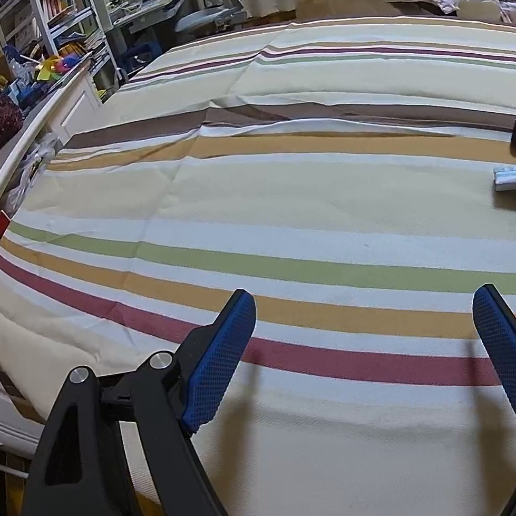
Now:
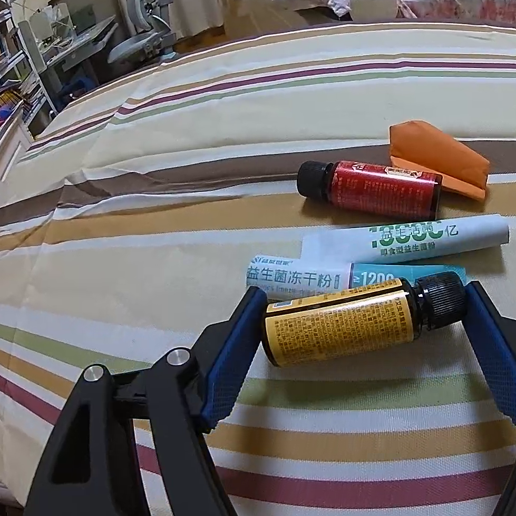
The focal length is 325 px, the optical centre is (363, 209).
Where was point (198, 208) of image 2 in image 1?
[414, 139]
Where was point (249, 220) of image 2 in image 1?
[470, 154]
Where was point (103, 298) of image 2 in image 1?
[310, 206]
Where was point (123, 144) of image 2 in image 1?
[283, 79]
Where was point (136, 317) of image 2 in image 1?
[367, 223]
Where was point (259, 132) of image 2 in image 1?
[446, 91]
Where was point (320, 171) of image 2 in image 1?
out of view
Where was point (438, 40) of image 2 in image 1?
out of view
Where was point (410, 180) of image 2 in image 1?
out of view
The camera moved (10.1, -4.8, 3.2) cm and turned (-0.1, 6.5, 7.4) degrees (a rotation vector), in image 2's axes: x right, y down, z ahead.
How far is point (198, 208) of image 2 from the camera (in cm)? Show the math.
In image 1: (414, 139)
Lens distortion: too large to triangulate
Estimated depth: about 17.4 cm
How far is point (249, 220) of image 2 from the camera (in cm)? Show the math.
In image 1: (470, 154)
Lens distortion: too large to triangulate
Estimated depth: about 16.7 cm
